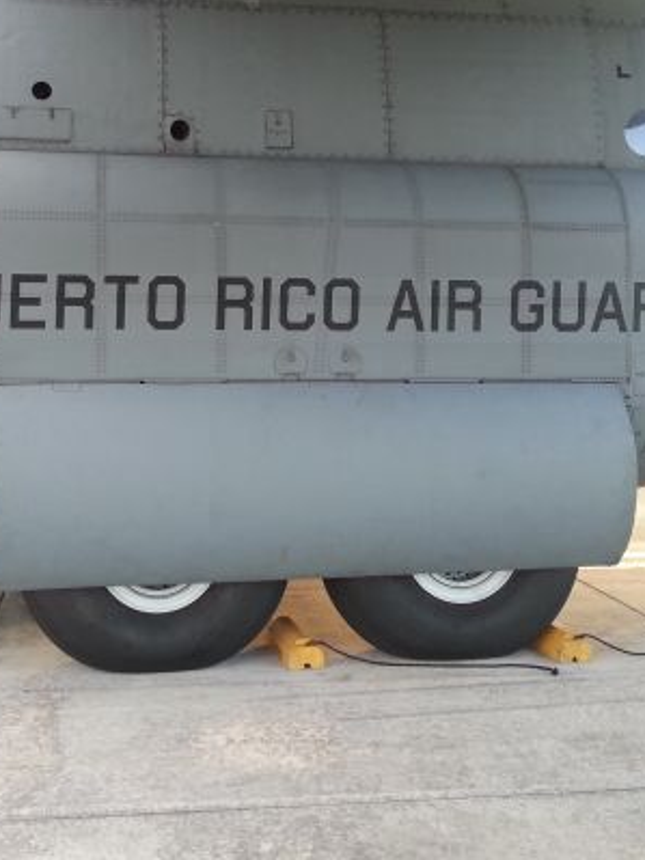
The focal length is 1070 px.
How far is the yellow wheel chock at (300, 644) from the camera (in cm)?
566.0
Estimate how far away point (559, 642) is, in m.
5.79
